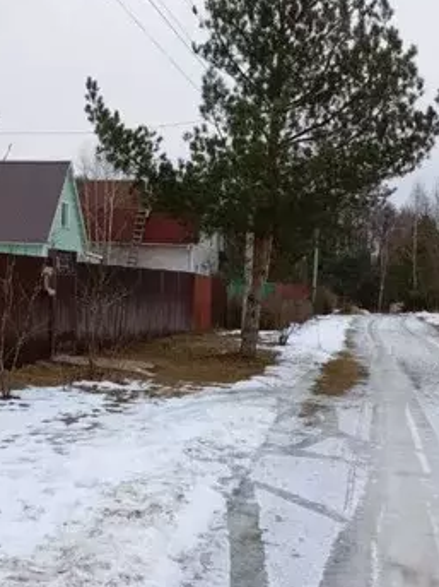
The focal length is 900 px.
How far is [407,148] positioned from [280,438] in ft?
29.1

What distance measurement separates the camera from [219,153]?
16.3 meters

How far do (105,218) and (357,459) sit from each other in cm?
3647

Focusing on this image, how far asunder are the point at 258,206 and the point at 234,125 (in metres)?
1.44

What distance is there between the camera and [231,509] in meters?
6.62

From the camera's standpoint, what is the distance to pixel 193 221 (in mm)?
17672

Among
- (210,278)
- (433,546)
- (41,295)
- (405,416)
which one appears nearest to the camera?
(433,546)

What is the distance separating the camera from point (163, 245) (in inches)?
1691

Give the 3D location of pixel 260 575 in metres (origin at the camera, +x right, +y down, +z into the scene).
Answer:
(0.25, 1.67, 5.21)

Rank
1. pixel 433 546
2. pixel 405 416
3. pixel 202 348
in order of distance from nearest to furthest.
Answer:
pixel 433 546 → pixel 405 416 → pixel 202 348

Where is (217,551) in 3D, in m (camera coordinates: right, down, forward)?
(-0.01, 1.63, 5.57)

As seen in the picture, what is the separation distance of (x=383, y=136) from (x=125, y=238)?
92.5 ft

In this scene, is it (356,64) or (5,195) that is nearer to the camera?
(356,64)

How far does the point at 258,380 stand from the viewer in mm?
15547

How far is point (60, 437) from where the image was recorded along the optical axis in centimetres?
880

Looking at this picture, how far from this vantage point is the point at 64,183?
33991 millimetres

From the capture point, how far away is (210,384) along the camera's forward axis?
48.4ft

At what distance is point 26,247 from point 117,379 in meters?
19.0

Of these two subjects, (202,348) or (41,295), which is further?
(202,348)

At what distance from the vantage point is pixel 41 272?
582 inches

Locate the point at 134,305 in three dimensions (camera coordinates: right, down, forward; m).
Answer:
(-1.94, 0.28, 20.30)

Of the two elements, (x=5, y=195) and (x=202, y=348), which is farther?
(x=5, y=195)

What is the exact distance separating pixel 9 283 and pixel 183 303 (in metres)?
12.7
